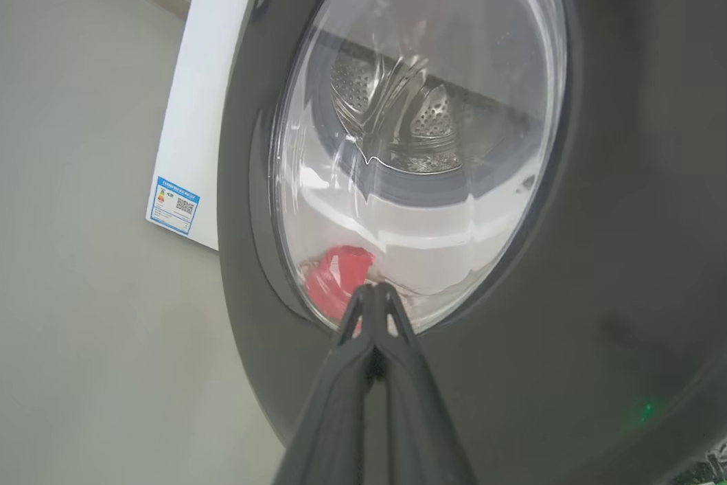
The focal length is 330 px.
From the image, the width of the blue-edged label is estimated at 7.0 centimetres.
In camera coordinates, the blue-edged label has a depth of 57.2 centimetres.
